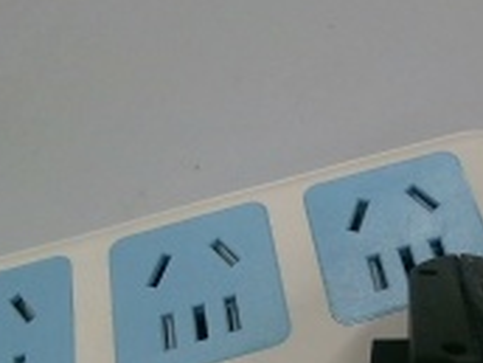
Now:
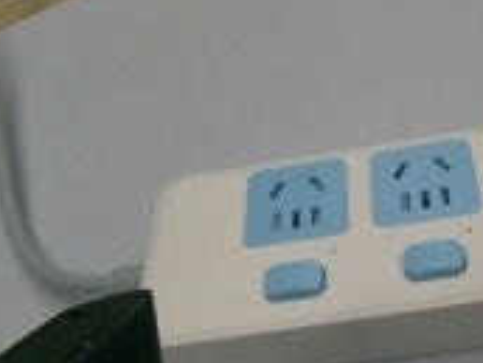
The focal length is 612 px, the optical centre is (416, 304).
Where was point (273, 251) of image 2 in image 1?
out of view
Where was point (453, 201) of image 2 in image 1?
[245, 322]
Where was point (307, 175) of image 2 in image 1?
[7, 294]
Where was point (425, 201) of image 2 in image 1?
[200, 326]
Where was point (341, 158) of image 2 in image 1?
[63, 256]
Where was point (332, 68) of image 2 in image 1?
[89, 70]
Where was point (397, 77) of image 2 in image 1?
[183, 76]
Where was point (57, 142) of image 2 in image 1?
out of view
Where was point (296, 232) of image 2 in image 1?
out of view
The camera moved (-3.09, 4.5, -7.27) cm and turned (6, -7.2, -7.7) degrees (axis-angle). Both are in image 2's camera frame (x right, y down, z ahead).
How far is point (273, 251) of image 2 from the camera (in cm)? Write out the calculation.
In image 1: out of view, so can't triangulate
Estimated depth ≈ 19.0 cm
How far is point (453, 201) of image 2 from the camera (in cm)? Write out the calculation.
In image 1: (245, 322)
Lens distortion: small
Corrected for the turn = (245, 322) rotated by (-6, 7.2, 7.7) degrees = (319, 367)
Shift in y = 367 − 201 = 166 px
Pixels from centre = 367 − 304 = 63 px
Depth = (focal length × move down − pixels from centre × move ahead) / shift = (612 × 4.5 − 63 × (-7.27)) / 166 = (2754 − (-458.01)) / 166 = 3212.01 / 166 = 19.3 cm
